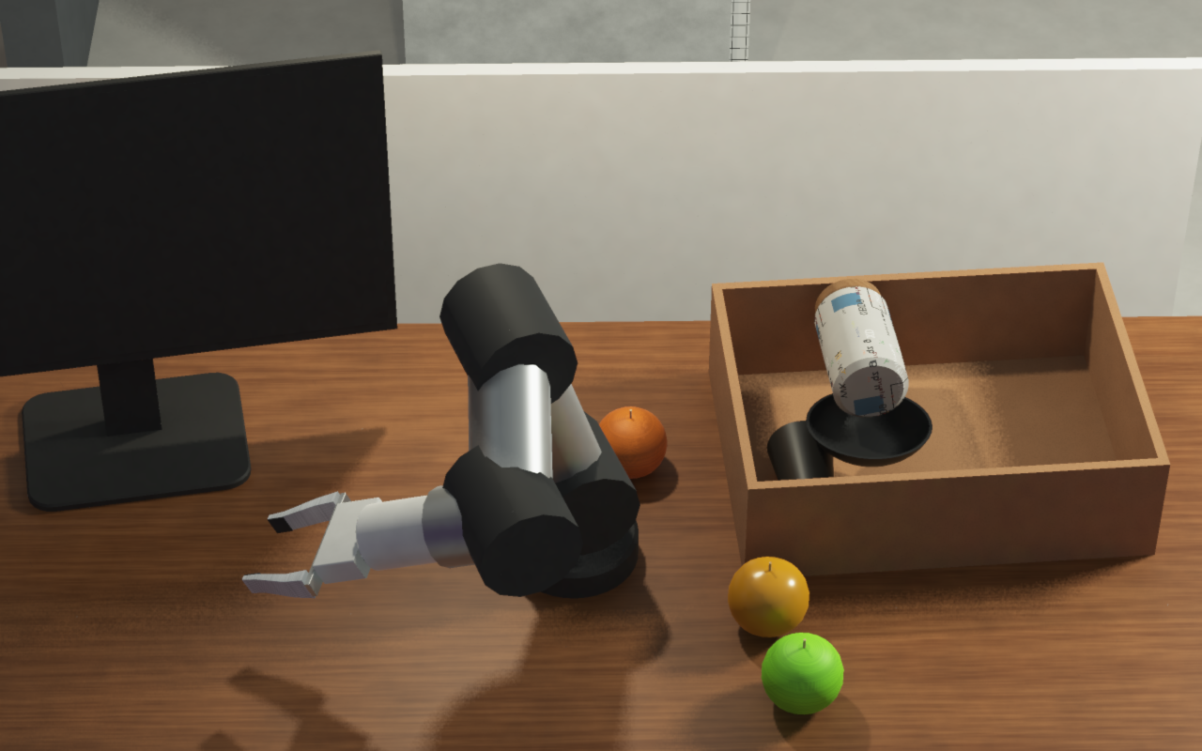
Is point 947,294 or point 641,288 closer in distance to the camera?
point 947,294

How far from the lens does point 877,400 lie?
2.955 meters

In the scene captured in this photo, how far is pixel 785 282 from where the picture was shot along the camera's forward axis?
3.060m

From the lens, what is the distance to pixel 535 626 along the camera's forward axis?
9.409 feet

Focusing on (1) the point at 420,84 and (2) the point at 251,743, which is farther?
(1) the point at 420,84

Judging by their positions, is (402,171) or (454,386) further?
(402,171)

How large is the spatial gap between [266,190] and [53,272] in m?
0.218

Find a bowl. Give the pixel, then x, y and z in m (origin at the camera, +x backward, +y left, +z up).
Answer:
[869,434], at (-2.990, -0.264, -0.058)

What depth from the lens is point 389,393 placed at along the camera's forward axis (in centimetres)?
311.3

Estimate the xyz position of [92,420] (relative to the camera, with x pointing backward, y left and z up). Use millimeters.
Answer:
(-3067, 513, -45)

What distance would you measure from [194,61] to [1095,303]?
2158 millimetres

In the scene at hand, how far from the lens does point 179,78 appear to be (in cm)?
276.9

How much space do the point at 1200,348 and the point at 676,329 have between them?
0.546 meters

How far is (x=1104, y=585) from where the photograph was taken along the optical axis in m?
2.910

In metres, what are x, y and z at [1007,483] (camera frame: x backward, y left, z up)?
(-2.859, -0.382, -0.102)

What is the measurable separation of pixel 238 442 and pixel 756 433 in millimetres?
519

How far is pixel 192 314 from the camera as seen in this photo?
2954mm

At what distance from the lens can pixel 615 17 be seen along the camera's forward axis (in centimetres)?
450.7
